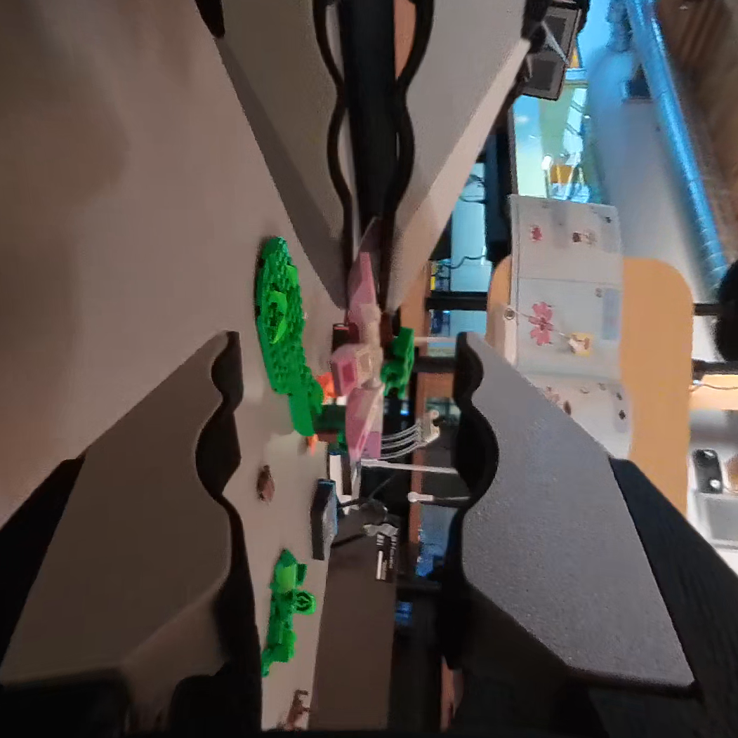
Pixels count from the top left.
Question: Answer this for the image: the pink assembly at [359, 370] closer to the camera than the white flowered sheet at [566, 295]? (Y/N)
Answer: Y

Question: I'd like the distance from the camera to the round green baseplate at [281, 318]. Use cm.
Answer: 30.1

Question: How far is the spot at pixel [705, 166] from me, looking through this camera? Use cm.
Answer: 457.4

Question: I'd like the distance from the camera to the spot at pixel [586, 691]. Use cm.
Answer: 6.1

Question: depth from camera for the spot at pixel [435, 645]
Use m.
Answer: 1.659

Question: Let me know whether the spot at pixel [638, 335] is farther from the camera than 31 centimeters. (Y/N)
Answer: Y

